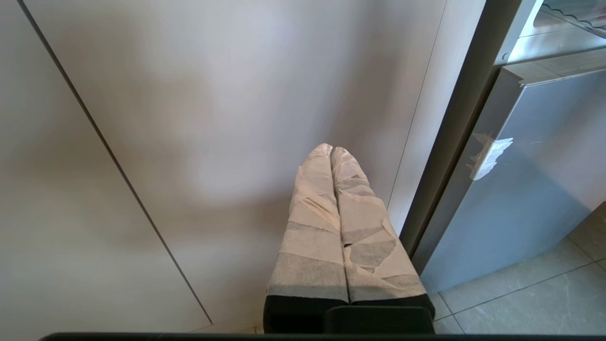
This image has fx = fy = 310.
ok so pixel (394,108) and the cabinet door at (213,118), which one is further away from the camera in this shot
pixel (394,108)
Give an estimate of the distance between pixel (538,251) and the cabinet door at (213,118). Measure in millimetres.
approximately 1210 mm
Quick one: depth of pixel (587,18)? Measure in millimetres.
approximately 492 mm
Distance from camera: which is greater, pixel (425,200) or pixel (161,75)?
pixel (425,200)
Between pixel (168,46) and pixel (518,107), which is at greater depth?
pixel (518,107)
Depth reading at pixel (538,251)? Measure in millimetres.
approximately 1078 mm
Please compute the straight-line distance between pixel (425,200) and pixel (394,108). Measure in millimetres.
approximately 325 mm
